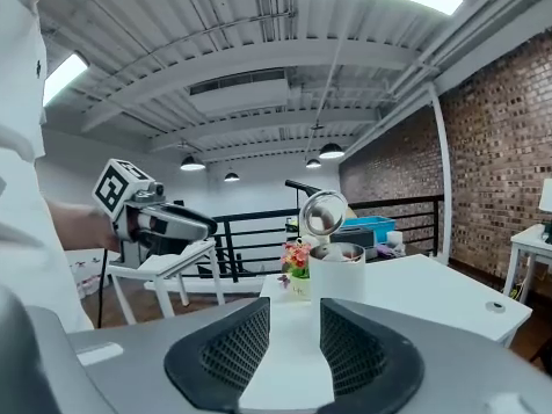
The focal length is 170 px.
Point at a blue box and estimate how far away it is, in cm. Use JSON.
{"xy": [380, 225], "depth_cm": 106.8}
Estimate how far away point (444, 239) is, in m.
2.00
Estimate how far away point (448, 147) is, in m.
1.85
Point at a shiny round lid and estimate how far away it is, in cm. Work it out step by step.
Pixel: (325, 210)
Edges: (316, 234), (330, 191)
Size in pixels = sqrt((330 - 316)^2 + (234 - 191)^2) = 45 px
Actual size: about 11.7 cm
Depth = focal length * actual size / size in pixels = 170 * 11.7 / 45 = 44.2 cm
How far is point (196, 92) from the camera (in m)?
2.07
